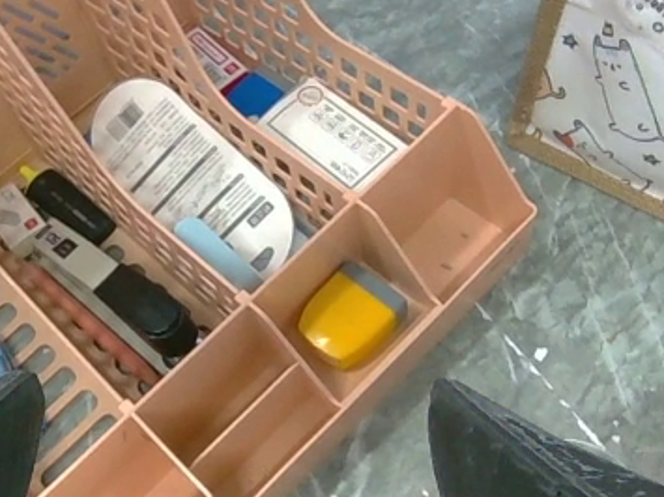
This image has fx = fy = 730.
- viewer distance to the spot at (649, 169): 0.437 metres
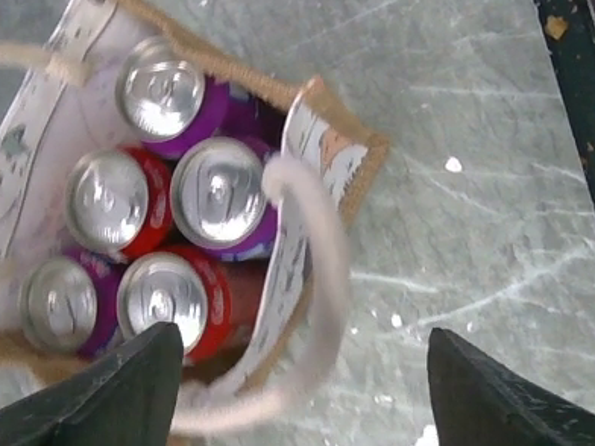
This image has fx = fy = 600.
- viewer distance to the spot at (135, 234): 0.316 metres
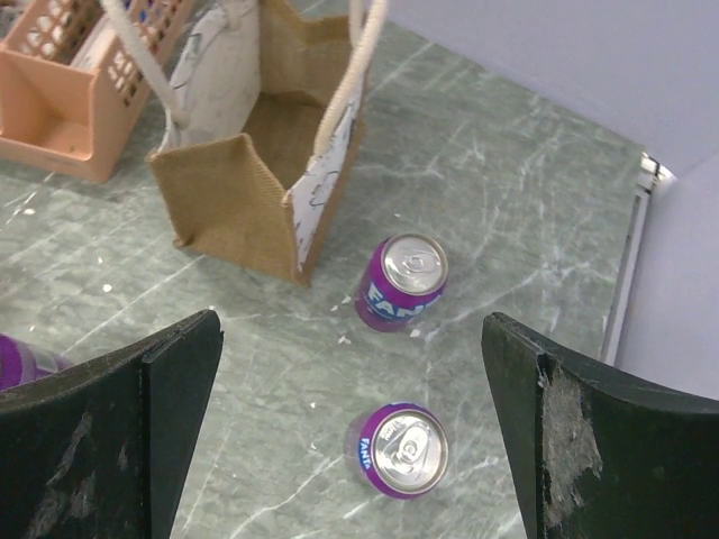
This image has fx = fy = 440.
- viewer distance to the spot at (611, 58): 0.523 metres
